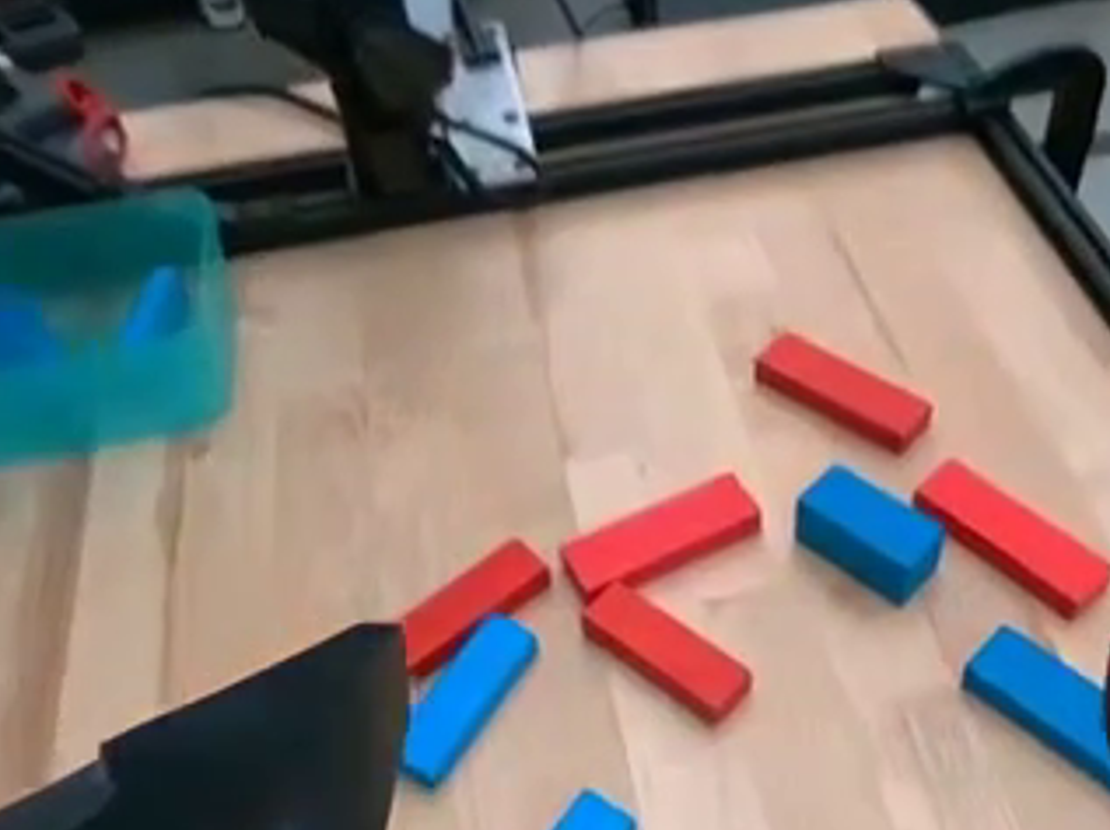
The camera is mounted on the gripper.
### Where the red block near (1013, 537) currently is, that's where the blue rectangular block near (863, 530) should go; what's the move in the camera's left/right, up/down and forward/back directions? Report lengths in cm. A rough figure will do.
right 7, down 0 and forward 1

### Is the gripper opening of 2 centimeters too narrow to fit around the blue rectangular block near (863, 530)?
yes

